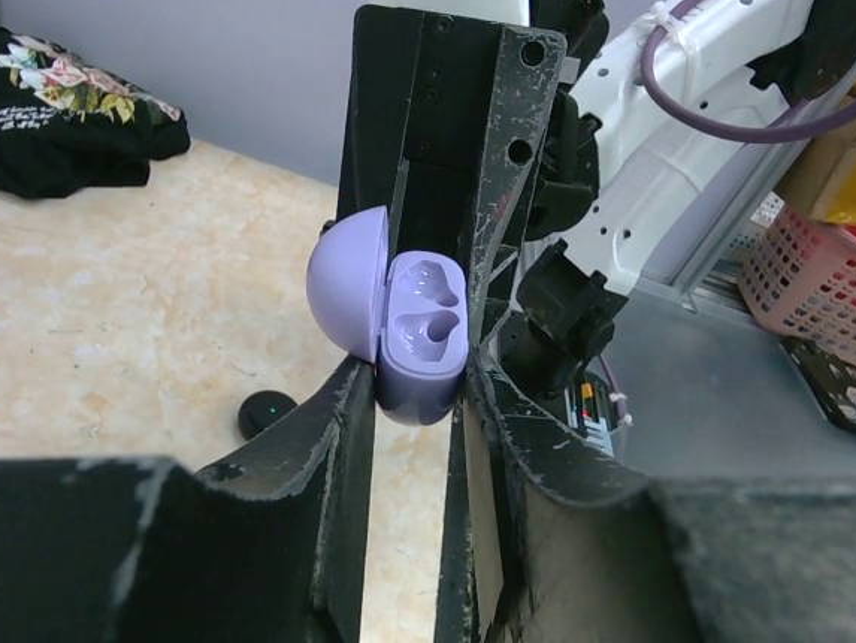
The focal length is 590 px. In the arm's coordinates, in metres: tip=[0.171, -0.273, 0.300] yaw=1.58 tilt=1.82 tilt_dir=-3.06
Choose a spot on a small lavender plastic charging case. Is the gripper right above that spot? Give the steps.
Small lavender plastic charging case: pixel (404, 322)
Where the gripper would land: (420, 360)
Gap right in the image ≈ -0.007 m
Gap up in the image ≈ -0.001 m
Image right, in the arm's axes = (cos(yaw), sin(yaw)) = (cos(1.58), sin(1.58)) = (-0.009, 1.000)
Image up, in the arm's axes = (-sin(yaw), cos(yaw)) = (-1.000, -0.009)
Move = gap right × image right + gap up × image up = -0.007 × (-0.009, 1.000) + (-0.001) × (-1.000, -0.009) = (0.001, -0.007) m
Goal = tip + move = (0.171, -0.273) + (0.001, -0.007) = (0.172, -0.280) m
Distance to move = √(0.001² + (-0.007)²) = 0.007 m
Lined up (within 0.02 m)? 0.007 < 0.02, so yes
